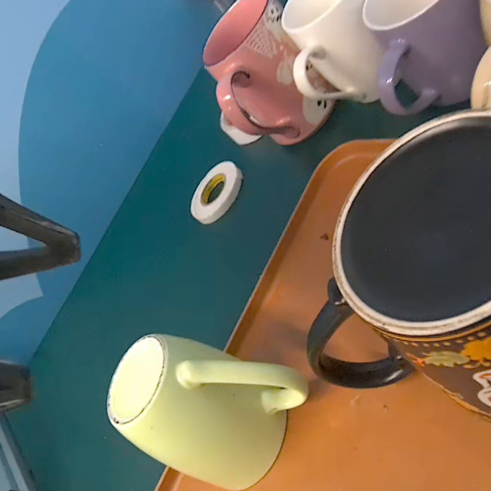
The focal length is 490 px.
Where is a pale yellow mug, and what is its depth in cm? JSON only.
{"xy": [196, 404], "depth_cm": 29.5}
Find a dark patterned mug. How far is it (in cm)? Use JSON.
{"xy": [471, 257], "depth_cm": 18.4}
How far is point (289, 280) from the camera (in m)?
0.413
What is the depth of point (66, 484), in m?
0.498
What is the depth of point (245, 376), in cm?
29.4
